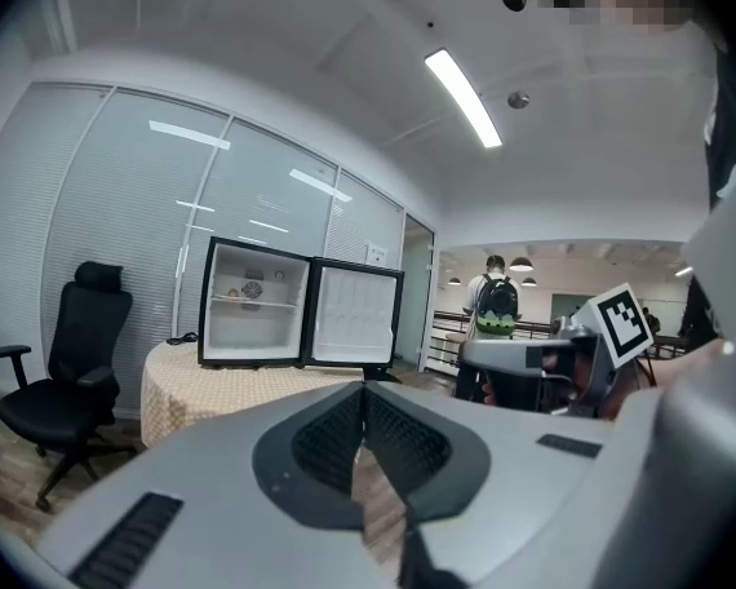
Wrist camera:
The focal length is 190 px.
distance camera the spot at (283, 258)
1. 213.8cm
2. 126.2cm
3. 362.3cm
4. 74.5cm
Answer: 4.
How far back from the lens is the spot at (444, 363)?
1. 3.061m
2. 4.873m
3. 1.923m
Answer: 1.
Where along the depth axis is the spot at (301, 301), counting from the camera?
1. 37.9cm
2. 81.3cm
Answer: 2.
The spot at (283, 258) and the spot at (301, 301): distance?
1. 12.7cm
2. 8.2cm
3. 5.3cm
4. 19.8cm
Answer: 4.
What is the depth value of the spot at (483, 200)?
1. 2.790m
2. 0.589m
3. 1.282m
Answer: 1.
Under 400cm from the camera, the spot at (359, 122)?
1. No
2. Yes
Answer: 2.
